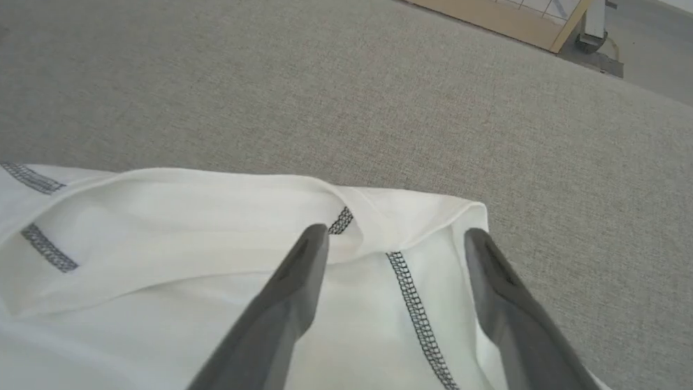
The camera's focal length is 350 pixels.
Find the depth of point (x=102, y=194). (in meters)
It's 0.171 meters away.
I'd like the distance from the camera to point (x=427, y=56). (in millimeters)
I'd say 230 millimeters.
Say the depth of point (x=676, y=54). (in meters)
Close to 0.710 meters.
